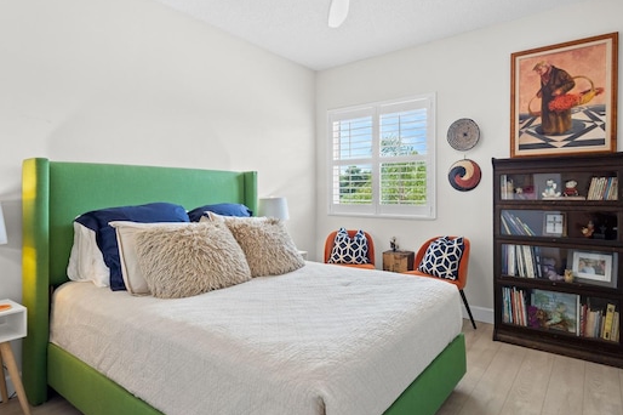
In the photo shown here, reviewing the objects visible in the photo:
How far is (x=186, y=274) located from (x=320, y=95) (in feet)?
10.1

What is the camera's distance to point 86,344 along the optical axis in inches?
77.7

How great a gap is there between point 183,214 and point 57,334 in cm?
99

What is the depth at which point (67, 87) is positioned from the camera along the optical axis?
8.31 feet

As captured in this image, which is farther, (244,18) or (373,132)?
(373,132)

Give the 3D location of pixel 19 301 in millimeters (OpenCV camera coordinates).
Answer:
(-1734, 556, 2372)

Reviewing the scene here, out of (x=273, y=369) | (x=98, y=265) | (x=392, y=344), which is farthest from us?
(x=98, y=265)

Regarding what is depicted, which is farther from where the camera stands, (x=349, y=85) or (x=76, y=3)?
(x=349, y=85)

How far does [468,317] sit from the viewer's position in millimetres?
3520

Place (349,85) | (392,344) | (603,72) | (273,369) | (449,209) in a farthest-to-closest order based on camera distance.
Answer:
(349,85) > (449,209) > (603,72) > (392,344) > (273,369)

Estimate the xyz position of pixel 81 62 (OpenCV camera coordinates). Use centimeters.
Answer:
(-154, -98, 259)

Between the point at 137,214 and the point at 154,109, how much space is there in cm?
97

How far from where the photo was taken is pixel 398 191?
13.0 ft

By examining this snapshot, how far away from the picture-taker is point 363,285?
226 centimetres

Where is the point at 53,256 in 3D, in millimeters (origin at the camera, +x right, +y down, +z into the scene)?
(-1537, 289, 2361)

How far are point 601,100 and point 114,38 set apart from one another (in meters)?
3.65

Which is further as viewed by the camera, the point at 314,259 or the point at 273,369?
the point at 314,259

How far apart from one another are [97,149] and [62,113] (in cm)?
30

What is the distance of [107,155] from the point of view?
2.75 metres

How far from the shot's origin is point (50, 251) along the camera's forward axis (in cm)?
234

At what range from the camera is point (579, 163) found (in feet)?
8.75

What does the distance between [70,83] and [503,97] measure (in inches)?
132

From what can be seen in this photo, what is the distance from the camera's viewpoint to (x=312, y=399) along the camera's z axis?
3.73 feet
